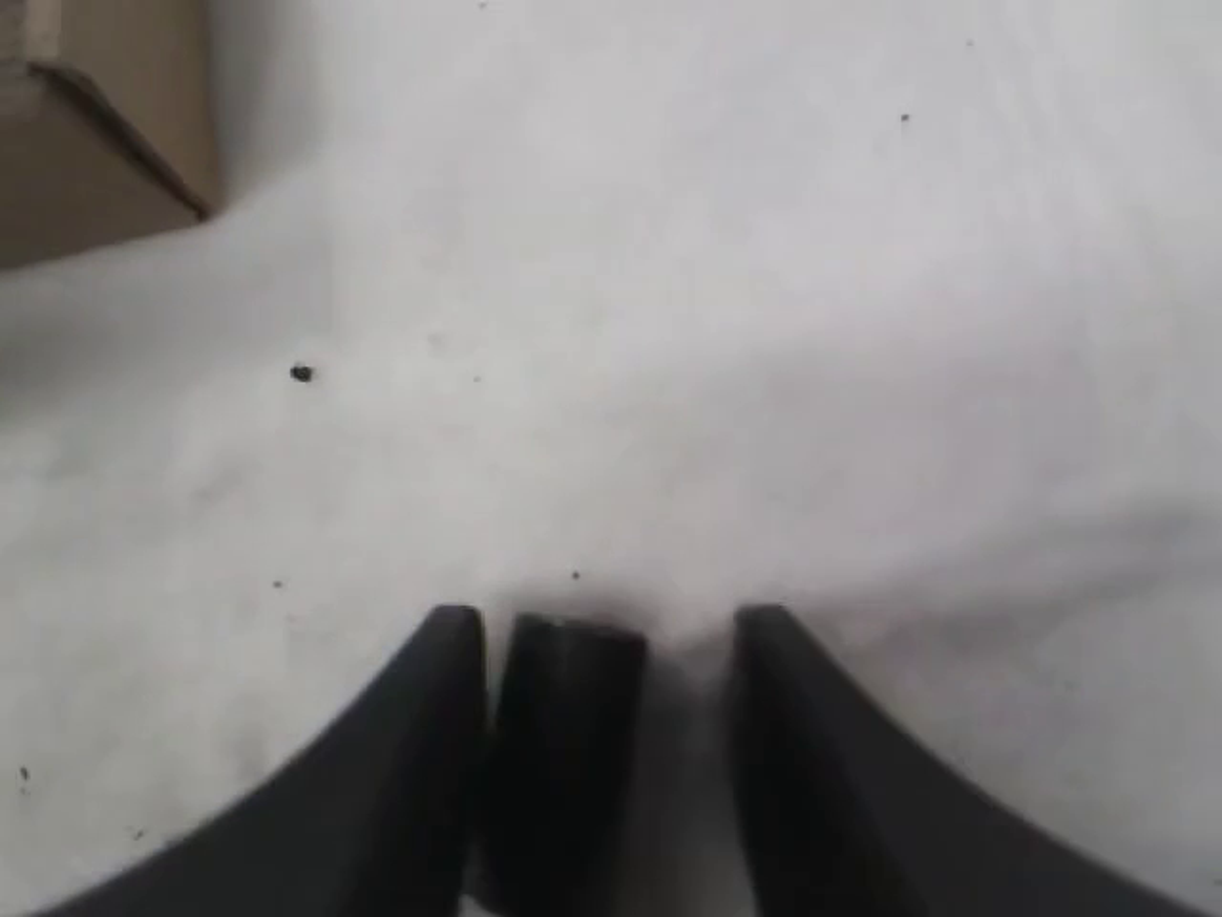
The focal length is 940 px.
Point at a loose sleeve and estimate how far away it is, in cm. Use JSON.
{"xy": [560, 738], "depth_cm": 11.0}
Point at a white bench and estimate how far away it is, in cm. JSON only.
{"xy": [766, 287], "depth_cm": 14.0}
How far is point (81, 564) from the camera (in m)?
0.15
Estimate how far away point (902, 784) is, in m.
0.08
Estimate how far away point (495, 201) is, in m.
0.15
